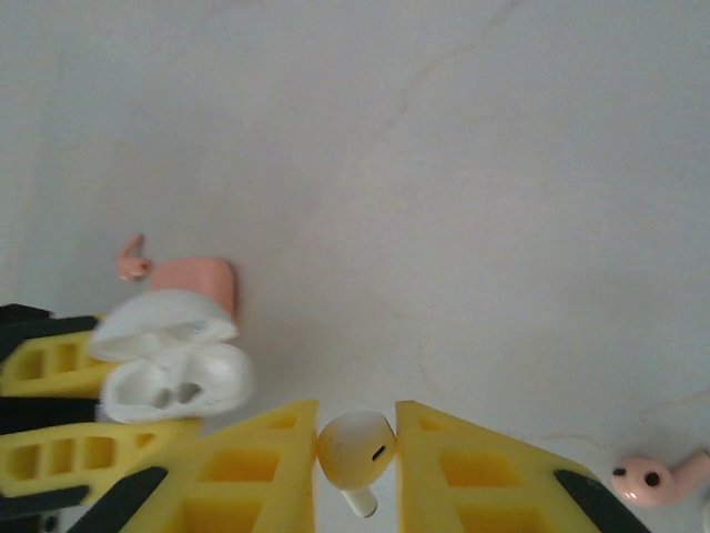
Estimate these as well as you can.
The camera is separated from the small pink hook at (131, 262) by 0.28 m.
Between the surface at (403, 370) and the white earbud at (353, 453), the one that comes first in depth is the white earbud at (353, 453).
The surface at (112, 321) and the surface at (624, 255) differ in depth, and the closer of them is the surface at (112, 321).
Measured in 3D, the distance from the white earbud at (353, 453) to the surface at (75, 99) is 0.38 m.
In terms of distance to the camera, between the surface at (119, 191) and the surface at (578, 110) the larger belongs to the surface at (119, 191).
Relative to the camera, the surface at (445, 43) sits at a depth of 0.20 m.
